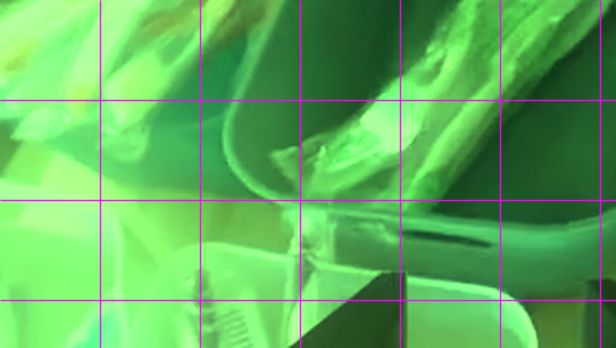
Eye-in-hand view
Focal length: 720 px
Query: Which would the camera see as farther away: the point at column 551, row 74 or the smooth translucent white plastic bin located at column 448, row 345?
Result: The point at column 551, row 74
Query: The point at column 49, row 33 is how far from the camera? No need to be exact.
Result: 12 in
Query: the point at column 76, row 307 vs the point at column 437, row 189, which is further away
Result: The point at column 76, row 307
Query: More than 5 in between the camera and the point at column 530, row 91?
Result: Yes
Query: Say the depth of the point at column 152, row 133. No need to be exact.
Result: 11 in
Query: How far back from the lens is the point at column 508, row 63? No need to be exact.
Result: 10 in
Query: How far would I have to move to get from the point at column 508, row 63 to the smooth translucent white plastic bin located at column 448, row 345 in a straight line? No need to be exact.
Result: 4 in
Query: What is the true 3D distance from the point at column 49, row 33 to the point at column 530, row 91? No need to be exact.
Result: 8 in
